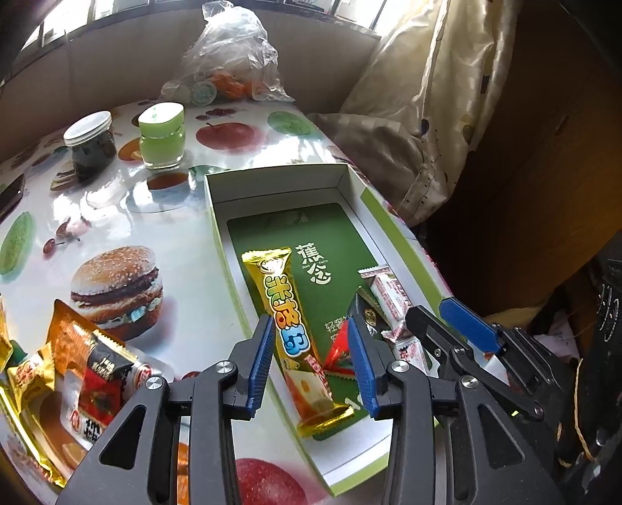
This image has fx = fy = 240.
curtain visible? yes
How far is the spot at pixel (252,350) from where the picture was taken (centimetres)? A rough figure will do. 9
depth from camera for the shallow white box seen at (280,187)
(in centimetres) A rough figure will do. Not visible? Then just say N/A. 22
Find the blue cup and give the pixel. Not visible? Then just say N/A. N/A
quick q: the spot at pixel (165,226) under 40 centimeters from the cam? yes
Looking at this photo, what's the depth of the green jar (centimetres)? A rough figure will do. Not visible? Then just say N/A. 19
